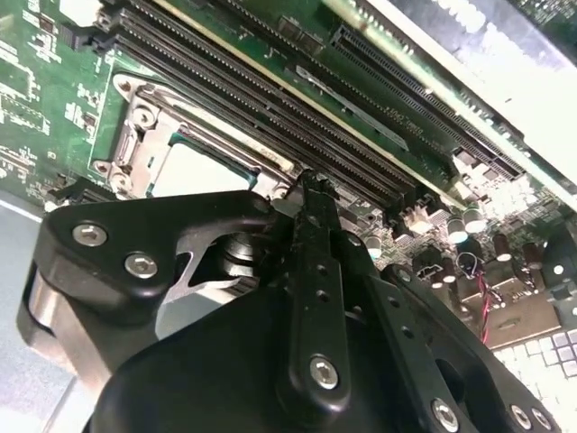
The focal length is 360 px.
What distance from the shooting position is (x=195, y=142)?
156 mm

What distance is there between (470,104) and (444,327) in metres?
0.06

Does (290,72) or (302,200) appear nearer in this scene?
(290,72)

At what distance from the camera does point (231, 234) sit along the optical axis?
0.10 metres

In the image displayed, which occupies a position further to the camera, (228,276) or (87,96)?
(87,96)

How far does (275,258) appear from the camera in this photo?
11.1cm

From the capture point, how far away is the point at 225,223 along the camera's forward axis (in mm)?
98

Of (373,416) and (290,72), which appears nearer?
(373,416)

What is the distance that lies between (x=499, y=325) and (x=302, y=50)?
164mm

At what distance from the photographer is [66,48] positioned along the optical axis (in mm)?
140

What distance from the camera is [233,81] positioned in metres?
0.14

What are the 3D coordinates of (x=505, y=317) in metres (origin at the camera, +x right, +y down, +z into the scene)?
(0.112, 0.052, 0.181)

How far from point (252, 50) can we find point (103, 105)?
89 mm

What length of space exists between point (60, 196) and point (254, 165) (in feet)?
0.35

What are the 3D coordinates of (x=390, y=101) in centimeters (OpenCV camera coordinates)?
(3.9, -4.3, 13.4)

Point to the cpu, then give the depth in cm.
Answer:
(194, 166), 16.2 cm

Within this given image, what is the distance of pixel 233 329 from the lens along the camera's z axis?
71 millimetres

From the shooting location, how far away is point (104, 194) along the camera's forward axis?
0.19 metres
